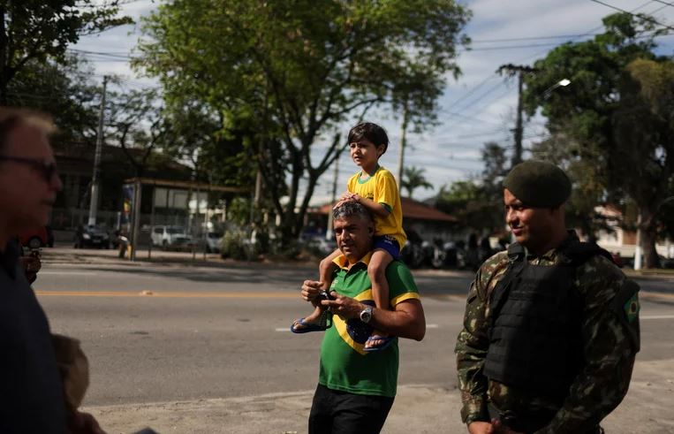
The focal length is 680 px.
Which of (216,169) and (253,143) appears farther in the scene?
(216,169)

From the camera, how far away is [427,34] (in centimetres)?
2662

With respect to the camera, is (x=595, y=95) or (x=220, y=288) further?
(x=595, y=95)

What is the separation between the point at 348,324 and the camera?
11.0 feet

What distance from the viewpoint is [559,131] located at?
40.0m

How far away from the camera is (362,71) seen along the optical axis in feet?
88.9

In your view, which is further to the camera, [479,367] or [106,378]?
[106,378]

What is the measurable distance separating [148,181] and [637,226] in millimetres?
28934

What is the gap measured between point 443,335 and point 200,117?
80.4 feet

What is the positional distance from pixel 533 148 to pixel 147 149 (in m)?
24.0

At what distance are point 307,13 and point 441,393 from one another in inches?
768

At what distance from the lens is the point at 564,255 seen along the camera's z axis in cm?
254

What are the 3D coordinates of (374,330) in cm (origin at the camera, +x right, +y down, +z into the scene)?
(18, 54, 329)

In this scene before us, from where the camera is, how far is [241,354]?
8.55 m

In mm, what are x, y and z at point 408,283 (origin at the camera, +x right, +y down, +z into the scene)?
(360, 333, 3438)

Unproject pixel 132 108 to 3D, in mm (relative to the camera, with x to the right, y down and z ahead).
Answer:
(-11945, -6333, 39875)

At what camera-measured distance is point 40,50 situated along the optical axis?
18.0 m

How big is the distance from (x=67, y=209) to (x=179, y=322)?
36.7 metres

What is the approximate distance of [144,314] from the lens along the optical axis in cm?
1080

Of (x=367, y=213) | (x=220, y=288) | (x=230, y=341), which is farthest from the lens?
(x=220, y=288)

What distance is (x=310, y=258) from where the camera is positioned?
2838 centimetres

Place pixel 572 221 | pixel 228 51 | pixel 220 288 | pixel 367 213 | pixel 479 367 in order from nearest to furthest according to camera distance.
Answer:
pixel 479 367 < pixel 367 213 < pixel 220 288 < pixel 228 51 < pixel 572 221

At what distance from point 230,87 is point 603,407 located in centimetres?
2446
